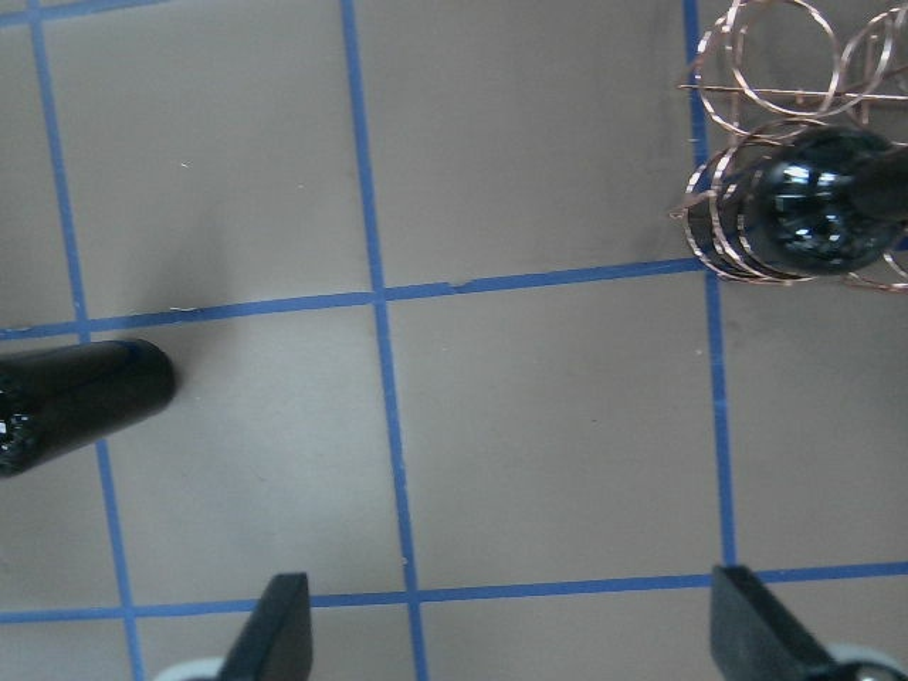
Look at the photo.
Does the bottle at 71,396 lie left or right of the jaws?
left
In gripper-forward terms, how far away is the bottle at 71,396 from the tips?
24.2 centimeters
